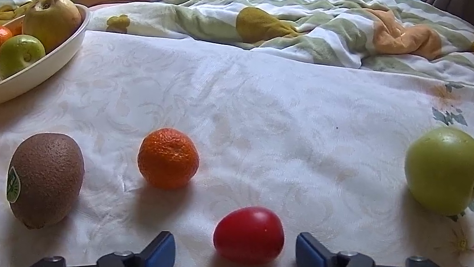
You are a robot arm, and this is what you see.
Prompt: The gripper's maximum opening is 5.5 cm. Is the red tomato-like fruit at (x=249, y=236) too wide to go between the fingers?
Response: No.

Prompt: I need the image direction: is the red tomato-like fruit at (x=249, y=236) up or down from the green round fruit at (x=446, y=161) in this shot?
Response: Down.

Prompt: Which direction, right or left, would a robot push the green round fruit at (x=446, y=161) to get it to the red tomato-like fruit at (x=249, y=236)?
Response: Left.

